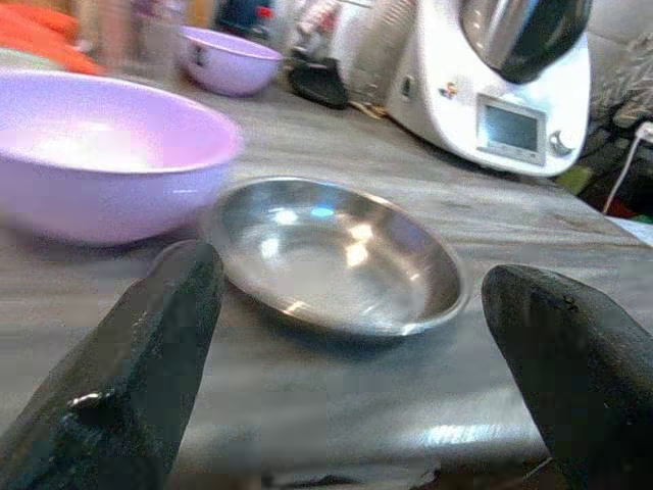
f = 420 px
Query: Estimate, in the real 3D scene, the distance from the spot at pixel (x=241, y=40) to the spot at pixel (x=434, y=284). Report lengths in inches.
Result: I'd say 20.1 inches.
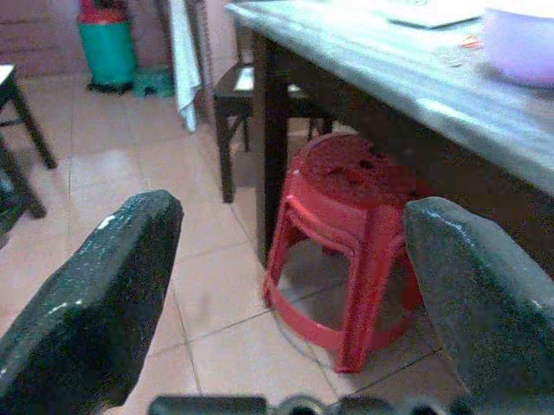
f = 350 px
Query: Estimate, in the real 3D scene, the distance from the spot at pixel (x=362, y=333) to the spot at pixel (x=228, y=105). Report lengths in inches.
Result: I'd say 29.3 inches.
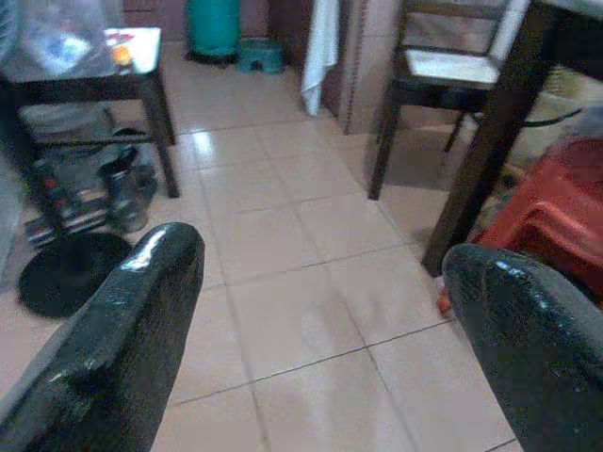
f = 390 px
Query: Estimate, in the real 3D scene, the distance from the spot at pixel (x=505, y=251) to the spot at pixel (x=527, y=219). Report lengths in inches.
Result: I'd say 28.6 inches.
